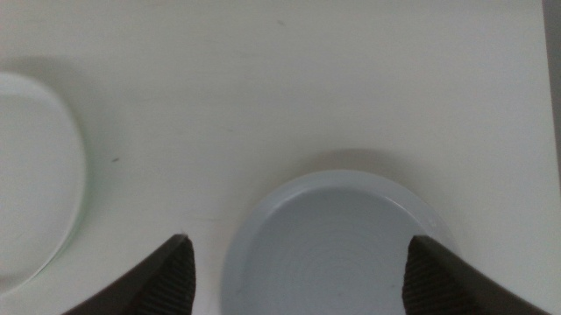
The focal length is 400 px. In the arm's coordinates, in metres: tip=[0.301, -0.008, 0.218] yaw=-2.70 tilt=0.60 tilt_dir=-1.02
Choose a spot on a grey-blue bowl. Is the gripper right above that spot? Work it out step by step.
Grey-blue bowl: pixel (337, 241)
Where the gripper would land: (307, 261)
Error right in the image ~ 0.024 m
Error up in the image ~ 0.015 m
Image right, in the arm's axes = (cos(yaw), sin(yaw)) = (cos(-2.70), sin(-2.70)) = (-0.904, -0.427)
Image up, in the arm's axes = (-sin(yaw), cos(yaw)) = (0.427, -0.904)
Move = error right * image right + error up * image up = 0.024 * (-0.904, -0.427) + 0.015 * (0.427, -0.904) = (-0.015, -0.024) m
New position = tip + move = (0.301, -0.008) + (-0.015, -0.024) = (0.286, -0.032) m
Distance to move = sqrt((-0.015)**2 + (-0.024)**2) = 0.028 m
Lined up (within 0.02 m)? 0.028 >= 0.02, so no
